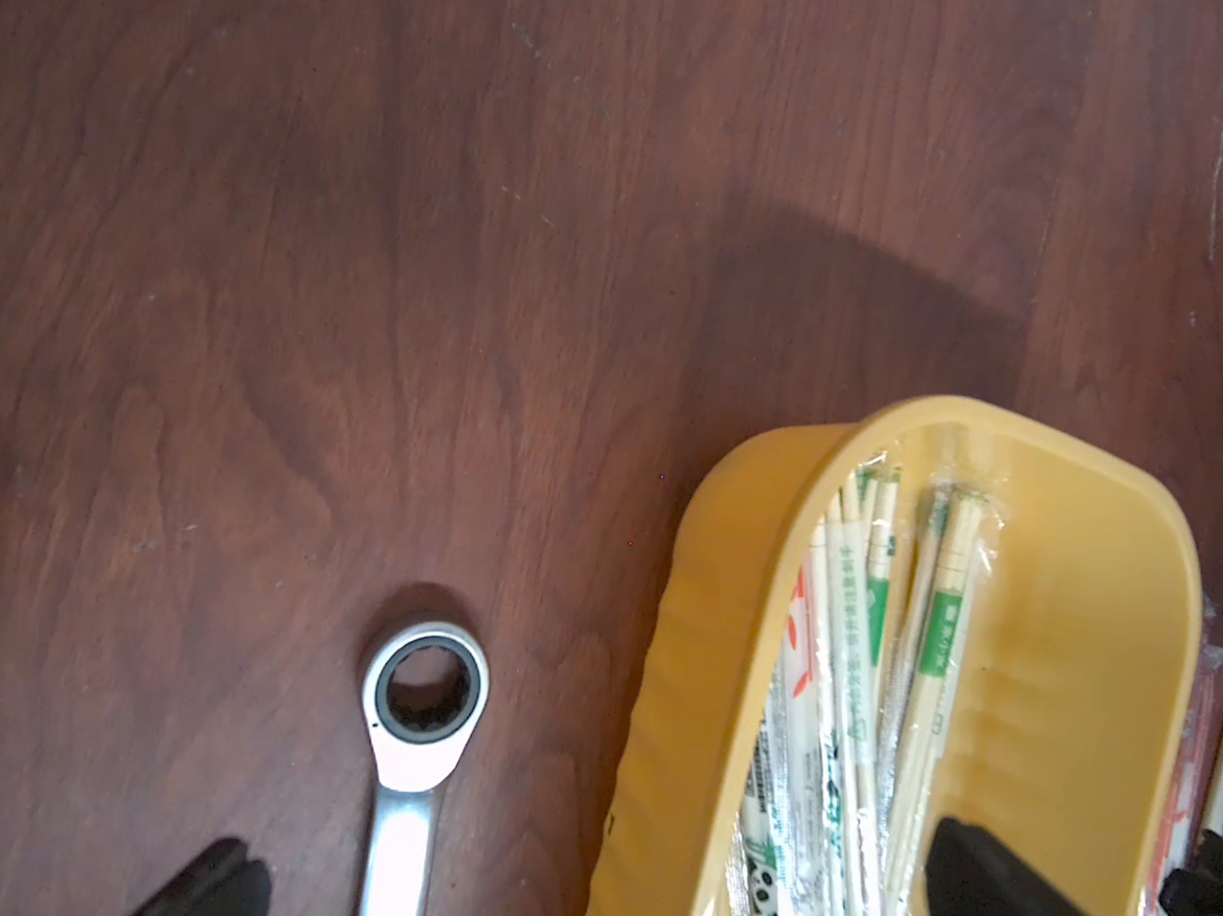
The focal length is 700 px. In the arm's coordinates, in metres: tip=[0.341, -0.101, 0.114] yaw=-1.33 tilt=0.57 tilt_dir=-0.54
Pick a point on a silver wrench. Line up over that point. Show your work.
Silver wrench: pixel (414, 738)
Spot straight below the gripper: (462, 633)
Offset right in the picture ≈ -0.013 m
Offset up in the picture ≈ -0.023 m
Picture right, in the arm's axes = (cos(yaw), sin(yaw)) = (cos(-1.33), sin(-1.33)) = (0.238, -0.971)
Picture up, in the arm's axes = (-sin(yaw), cos(yaw)) = (0.971, 0.238)
Move = offset right · picture right + offset up · picture up = -0.013 · (0.238, -0.971) + (-0.023) · (0.971, 0.238) = (-0.025, 0.007) m
Goal = tip + move = (0.341, -0.101) + (-0.025, 0.007) = (0.316, -0.094) m
Length of the move = √((-0.025)² + 0.007²) = 0.026 m
Already lined up (within 0.02 m)? 0.026 ≥ 0.02, so no
